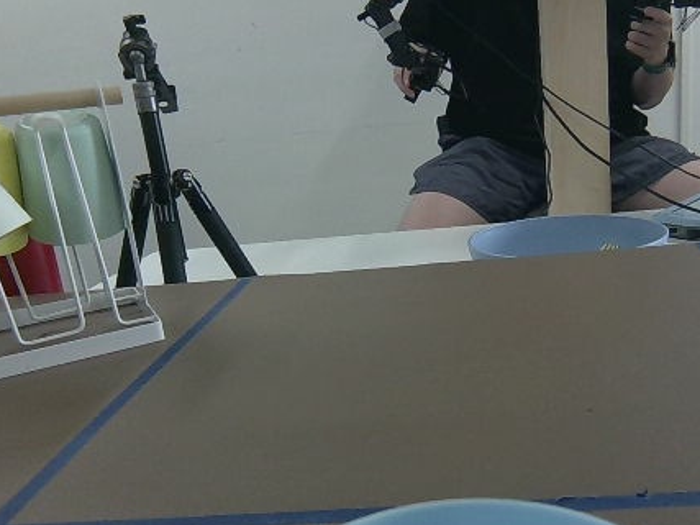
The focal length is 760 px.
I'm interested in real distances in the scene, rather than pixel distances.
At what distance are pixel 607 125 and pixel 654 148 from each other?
1.093 ft

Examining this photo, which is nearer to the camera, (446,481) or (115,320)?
(446,481)

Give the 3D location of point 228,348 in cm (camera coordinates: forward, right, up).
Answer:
(51.5, -8.1, -5.8)

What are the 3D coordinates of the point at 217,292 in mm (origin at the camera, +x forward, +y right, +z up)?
(667, -114, -27)

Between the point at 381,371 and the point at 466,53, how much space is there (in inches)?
49.20

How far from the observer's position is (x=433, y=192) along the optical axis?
1.461 m

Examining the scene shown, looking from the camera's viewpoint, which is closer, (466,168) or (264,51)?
(466,168)

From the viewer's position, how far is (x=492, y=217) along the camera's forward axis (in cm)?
144.6

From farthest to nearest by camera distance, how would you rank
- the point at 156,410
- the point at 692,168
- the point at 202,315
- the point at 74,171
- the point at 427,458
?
the point at 692,168
the point at 202,315
the point at 74,171
the point at 156,410
the point at 427,458

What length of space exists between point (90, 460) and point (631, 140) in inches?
54.13

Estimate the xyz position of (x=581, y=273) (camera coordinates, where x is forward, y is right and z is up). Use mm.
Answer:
(588, 181, -8)

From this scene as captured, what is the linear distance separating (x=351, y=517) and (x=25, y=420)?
232 millimetres

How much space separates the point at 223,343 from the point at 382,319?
0.111m

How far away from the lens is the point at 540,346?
445mm

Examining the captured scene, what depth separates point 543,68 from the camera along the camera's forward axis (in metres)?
1.206

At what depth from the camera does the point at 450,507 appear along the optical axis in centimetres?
13.6

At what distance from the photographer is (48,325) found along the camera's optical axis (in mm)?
587

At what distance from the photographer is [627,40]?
138.6cm

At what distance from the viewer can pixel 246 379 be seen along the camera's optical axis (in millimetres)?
455

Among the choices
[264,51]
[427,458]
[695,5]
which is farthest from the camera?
[264,51]

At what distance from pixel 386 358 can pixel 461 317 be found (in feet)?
0.276

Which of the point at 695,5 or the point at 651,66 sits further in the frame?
the point at 651,66

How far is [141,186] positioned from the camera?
848 millimetres
